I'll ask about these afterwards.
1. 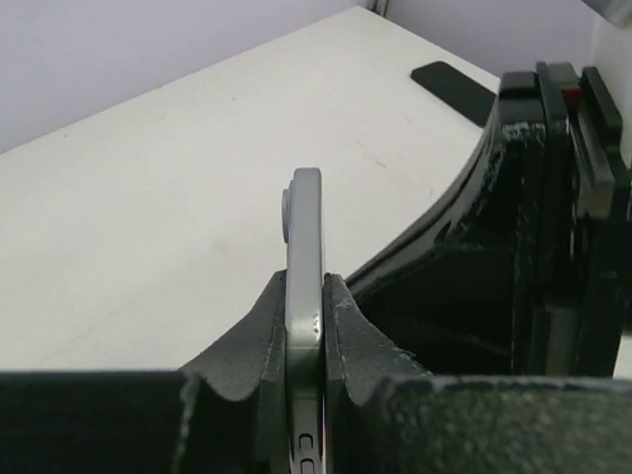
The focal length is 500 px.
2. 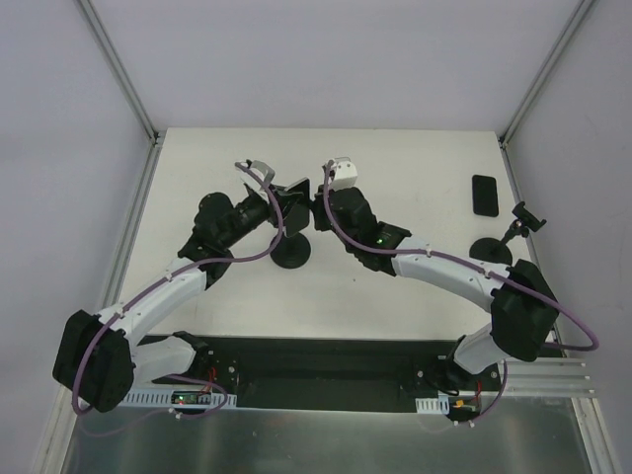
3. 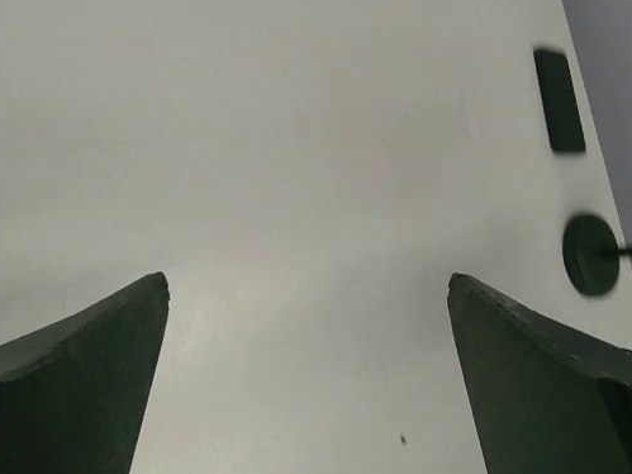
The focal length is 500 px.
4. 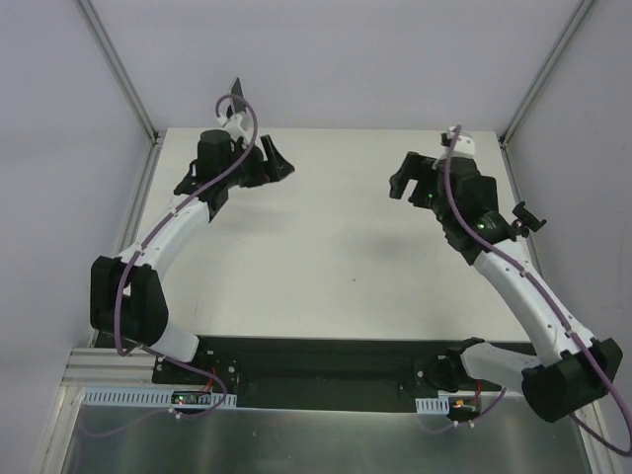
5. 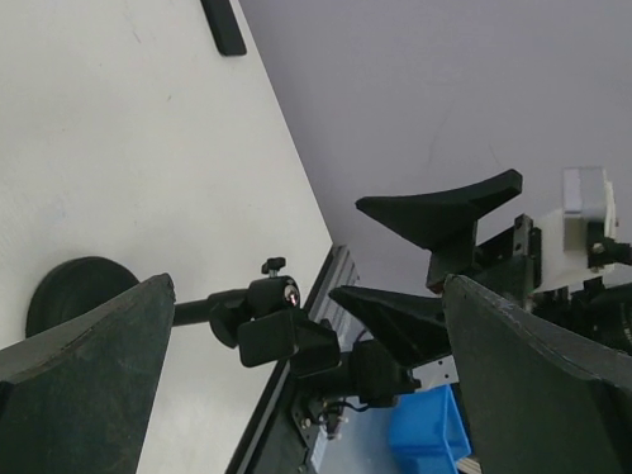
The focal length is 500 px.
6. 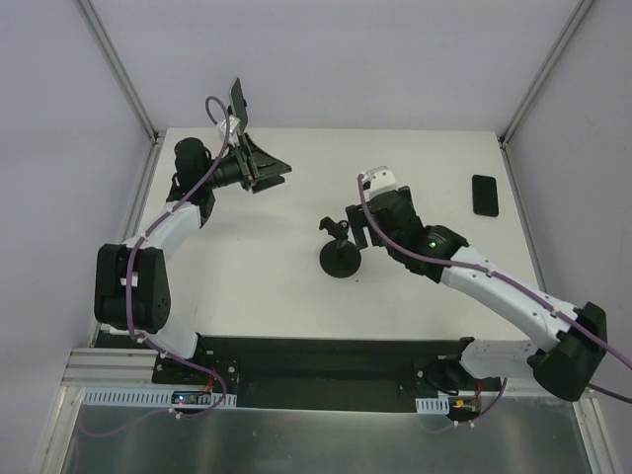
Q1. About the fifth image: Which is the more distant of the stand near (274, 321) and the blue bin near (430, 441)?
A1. The blue bin.

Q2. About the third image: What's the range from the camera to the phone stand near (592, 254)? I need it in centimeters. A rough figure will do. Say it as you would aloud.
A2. Sixty-three centimetres.

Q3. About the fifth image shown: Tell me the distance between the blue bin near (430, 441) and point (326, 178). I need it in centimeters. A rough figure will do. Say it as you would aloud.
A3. Fifty-two centimetres.

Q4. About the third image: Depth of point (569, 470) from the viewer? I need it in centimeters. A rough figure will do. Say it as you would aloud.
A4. Eight centimetres.

